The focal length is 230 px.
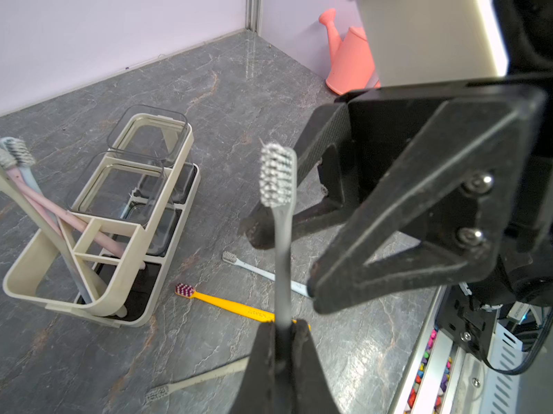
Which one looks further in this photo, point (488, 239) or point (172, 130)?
point (172, 130)

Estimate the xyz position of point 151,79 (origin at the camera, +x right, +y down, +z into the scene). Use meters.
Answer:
(-0.269, -0.259, 0.500)

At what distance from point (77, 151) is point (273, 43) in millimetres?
597

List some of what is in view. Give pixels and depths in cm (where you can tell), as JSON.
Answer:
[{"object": "grey toothbrush", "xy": [281, 250]}, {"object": "cream holder", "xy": [121, 272], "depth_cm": 20.0}]

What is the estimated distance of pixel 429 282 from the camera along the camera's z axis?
0.276ft

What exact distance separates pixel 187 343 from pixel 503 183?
311 millimetres

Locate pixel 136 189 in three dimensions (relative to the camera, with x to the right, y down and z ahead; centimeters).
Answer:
(-20.3, -2.4, 33.6)

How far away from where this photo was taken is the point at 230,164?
418 millimetres

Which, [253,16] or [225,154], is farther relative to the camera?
[253,16]

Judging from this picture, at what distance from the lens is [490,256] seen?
82 millimetres

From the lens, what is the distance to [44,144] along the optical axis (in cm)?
37.7

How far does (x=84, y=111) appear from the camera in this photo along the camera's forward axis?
0.425 meters

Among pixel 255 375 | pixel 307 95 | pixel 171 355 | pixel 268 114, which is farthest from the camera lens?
pixel 307 95

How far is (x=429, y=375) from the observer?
0.304 m

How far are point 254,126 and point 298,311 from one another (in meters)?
0.338

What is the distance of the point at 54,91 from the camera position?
447mm

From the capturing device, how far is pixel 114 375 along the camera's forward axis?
25.1cm

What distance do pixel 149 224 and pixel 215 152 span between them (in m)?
0.224
